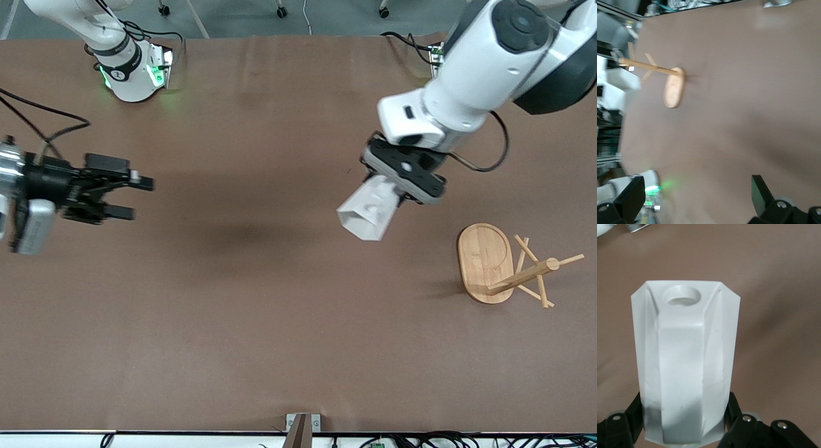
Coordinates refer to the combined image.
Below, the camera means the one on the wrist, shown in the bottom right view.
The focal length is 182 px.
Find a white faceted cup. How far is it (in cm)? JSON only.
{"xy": [687, 369], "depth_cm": 9.8}
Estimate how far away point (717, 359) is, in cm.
11.1
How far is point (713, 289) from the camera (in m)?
0.106
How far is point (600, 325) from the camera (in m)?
0.495
